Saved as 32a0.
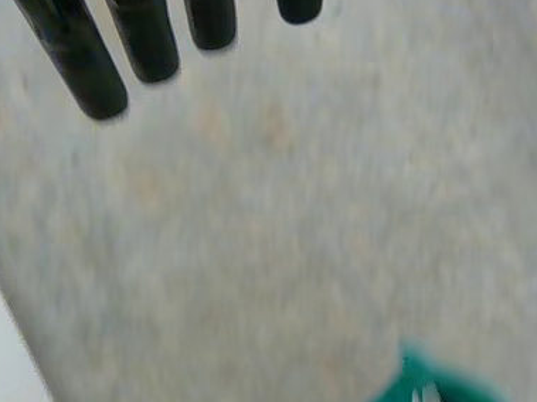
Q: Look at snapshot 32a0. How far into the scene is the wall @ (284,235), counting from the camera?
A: About 22.2 inches.
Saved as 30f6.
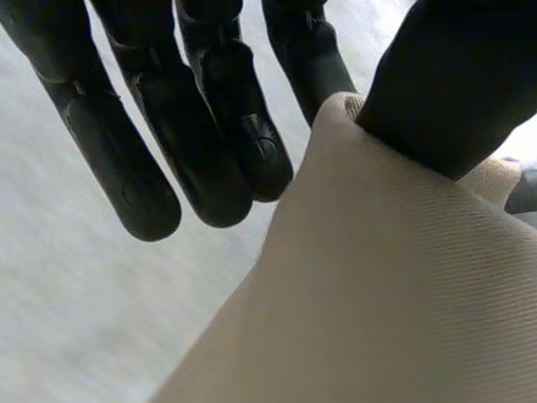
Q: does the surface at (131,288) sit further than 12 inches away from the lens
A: Yes.
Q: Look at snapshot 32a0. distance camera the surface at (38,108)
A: About 23.1 inches.
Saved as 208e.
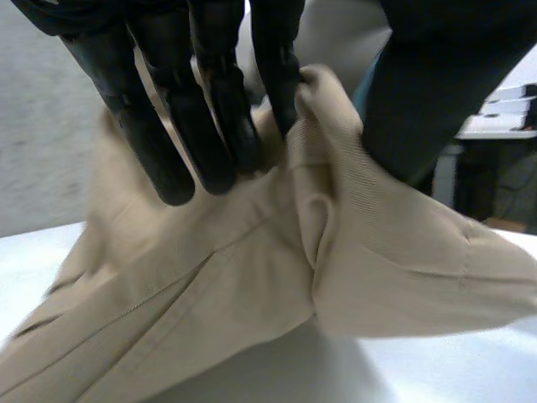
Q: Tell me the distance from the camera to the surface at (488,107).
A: About 64.0 inches.
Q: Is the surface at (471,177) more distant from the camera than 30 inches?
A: Yes.
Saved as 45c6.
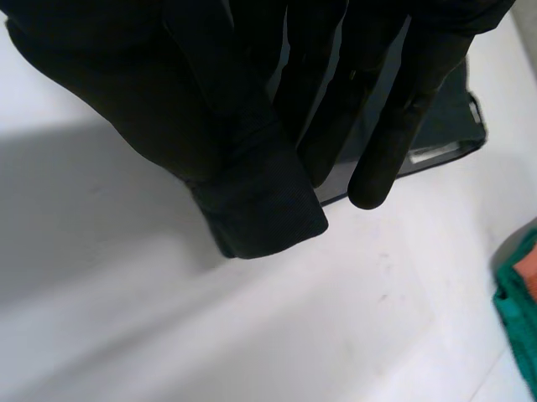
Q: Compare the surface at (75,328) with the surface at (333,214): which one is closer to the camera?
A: The surface at (75,328).
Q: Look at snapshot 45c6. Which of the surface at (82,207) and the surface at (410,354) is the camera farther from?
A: The surface at (410,354).
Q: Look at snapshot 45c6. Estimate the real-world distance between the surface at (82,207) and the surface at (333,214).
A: About 6.8 inches.
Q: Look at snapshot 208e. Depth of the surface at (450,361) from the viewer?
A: About 9.6 inches.
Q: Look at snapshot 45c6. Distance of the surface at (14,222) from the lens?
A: About 5.9 inches.
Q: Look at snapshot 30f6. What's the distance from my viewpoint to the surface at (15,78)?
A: About 26.9 inches.
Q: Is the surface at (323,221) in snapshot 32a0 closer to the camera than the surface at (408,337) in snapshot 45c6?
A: No.
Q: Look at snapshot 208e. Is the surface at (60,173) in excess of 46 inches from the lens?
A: No.
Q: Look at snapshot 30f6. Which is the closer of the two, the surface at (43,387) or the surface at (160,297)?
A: The surface at (43,387).
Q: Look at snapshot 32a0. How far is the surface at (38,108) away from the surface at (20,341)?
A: About 9.2 inches.
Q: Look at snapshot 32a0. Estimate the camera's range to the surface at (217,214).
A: About 22.4 inches.
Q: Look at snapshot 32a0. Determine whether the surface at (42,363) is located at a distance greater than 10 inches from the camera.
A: Yes.
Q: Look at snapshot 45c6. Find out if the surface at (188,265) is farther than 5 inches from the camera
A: Yes.
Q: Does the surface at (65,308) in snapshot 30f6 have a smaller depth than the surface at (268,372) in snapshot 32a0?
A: No.
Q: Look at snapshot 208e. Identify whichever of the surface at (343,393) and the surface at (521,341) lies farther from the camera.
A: The surface at (521,341).
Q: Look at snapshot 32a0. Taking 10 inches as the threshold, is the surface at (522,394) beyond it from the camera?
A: Yes.
